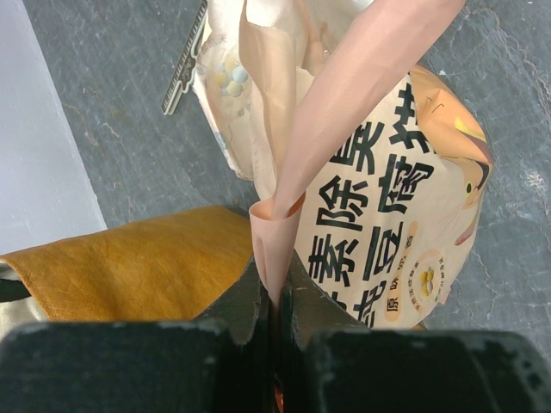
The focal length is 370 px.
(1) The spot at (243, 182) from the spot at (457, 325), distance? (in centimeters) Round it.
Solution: It comes to 27 centimeters.
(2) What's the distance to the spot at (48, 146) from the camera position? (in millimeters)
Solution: About 613 millimeters.
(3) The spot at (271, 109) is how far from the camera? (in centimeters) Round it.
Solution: Estimated at 13 centimeters.
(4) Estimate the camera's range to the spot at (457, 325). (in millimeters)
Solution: The spot at (457, 325) sits about 343 millimeters away.
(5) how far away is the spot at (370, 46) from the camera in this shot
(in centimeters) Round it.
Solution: Depth: 9 centimeters.
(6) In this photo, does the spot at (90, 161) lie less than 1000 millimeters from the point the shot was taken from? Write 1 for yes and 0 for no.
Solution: 1
